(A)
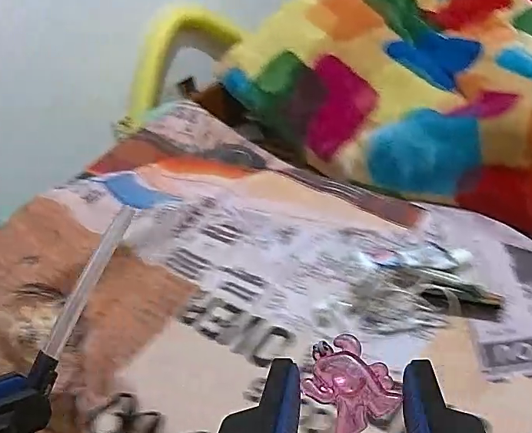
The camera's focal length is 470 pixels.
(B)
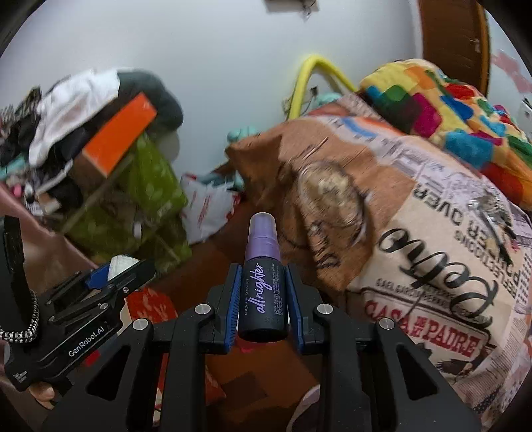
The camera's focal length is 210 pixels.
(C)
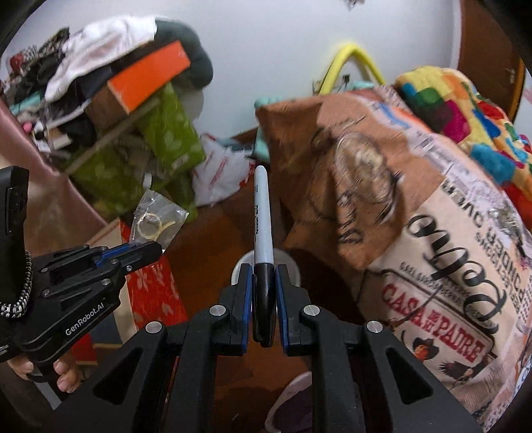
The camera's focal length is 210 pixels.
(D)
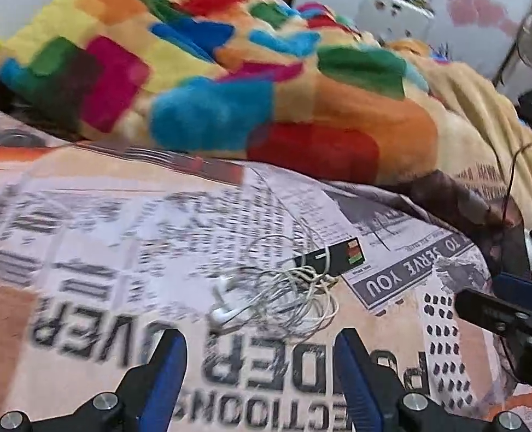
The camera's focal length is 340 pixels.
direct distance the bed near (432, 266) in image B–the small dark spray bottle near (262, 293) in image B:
30.4 cm.
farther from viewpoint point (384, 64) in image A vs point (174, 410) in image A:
Point (384, 64) in image A.
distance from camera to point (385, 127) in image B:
44.8 cm.
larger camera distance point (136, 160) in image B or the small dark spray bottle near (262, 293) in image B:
Point (136, 160) in image B.
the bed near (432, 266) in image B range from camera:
23.0 cm.
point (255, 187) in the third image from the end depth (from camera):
52.7 cm.
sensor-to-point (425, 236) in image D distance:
35.4 cm.
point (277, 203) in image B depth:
45.8 cm.
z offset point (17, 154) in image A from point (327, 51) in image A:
42.8 cm.
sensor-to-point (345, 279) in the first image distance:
42.4 cm.
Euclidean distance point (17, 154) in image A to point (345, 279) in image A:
109.8 cm.
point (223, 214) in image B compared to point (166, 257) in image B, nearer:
Point (166, 257) in image B.
